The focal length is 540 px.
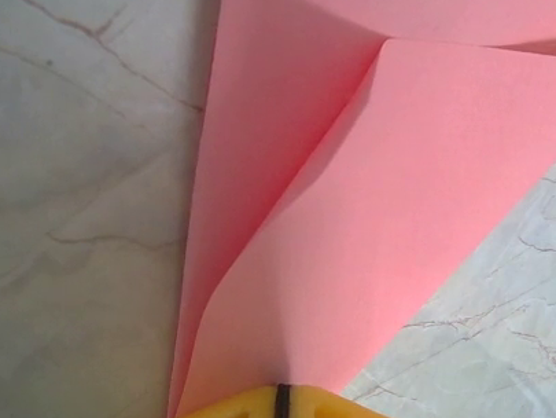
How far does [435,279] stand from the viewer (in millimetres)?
105

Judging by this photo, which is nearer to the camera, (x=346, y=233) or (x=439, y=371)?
(x=346, y=233)

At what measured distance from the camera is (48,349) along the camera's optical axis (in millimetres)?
64

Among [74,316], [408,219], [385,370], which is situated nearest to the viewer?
[74,316]

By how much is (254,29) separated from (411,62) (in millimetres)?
27

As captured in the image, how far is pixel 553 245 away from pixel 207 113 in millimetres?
106

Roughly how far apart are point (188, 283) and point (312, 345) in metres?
0.029

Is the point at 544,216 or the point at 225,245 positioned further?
the point at 544,216

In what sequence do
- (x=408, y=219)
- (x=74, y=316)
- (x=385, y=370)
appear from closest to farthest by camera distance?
(x=74, y=316)
(x=408, y=219)
(x=385, y=370)

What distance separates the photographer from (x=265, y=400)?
82 mm

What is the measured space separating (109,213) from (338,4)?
0.122 feet

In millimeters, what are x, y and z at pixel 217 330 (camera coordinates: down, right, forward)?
(17, -9, 77)

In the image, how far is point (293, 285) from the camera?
8.1 centimetres

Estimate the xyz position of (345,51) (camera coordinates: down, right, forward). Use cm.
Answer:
(-2.0, 0.9, 7.0)

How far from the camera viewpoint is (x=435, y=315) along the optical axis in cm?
11.4

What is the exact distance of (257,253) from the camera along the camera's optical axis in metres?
0.075

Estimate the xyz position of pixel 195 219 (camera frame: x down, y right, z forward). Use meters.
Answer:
(0.001, -0.010, 0.068)

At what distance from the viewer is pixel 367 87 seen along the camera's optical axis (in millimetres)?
74

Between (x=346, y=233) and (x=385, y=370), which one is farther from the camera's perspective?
(x=385, y=370)

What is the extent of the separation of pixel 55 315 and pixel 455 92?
6.6 cm

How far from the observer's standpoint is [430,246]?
98 millimetres

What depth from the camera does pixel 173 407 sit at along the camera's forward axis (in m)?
0.080
